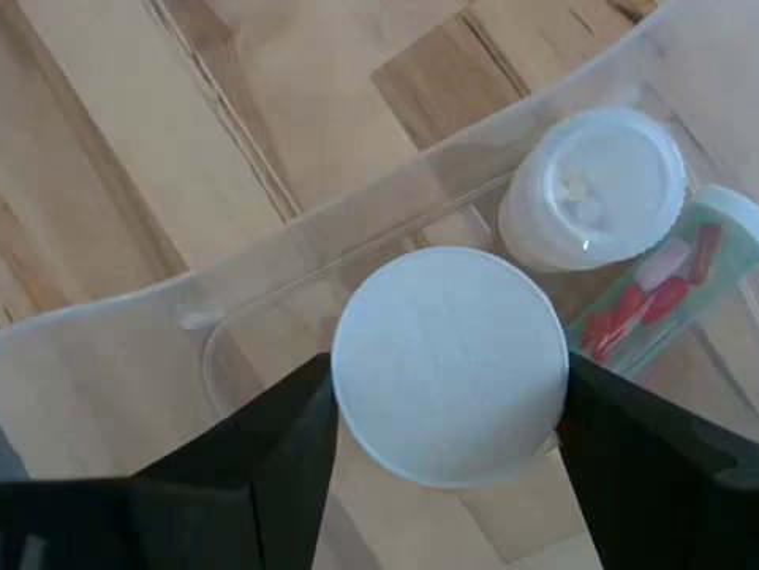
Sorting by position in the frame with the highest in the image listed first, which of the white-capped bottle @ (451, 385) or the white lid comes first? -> the white lid
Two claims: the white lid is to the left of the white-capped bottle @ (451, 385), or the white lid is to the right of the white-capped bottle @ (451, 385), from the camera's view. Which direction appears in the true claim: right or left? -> right
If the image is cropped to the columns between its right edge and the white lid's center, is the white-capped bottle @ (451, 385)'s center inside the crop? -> no
